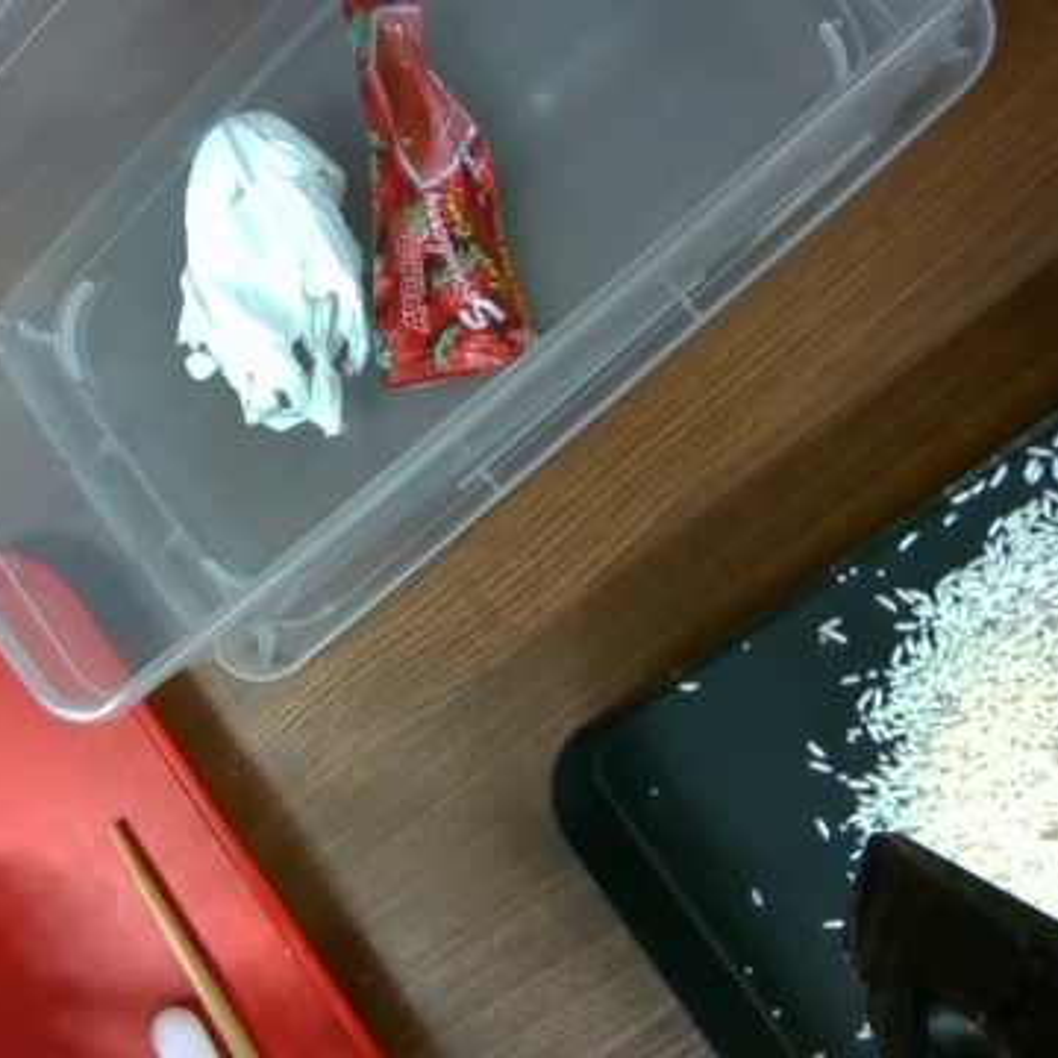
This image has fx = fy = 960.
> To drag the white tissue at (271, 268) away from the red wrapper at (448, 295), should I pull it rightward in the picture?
no
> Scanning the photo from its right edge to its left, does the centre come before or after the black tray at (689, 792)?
after
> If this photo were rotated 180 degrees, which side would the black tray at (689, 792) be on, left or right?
left
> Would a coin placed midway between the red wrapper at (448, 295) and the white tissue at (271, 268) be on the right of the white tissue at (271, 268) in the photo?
yes
